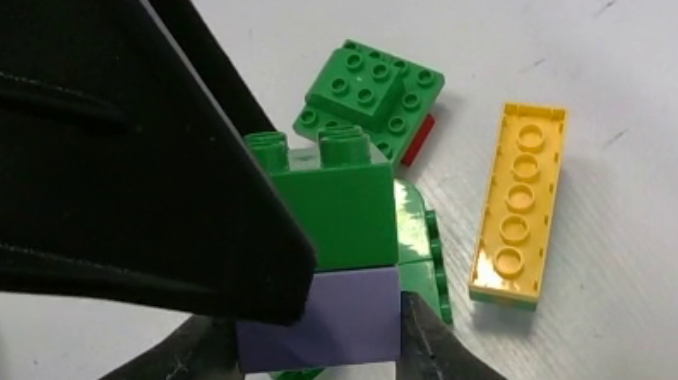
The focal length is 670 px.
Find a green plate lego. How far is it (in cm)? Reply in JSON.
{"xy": [375, 89], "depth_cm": 35.3}
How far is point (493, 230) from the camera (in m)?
0.32
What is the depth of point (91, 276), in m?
0.09
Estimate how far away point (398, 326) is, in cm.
13.0
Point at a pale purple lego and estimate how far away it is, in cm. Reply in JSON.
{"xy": [319, 315], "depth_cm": 12.8}
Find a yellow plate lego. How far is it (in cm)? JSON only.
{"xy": [521, 201], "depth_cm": 31.7}
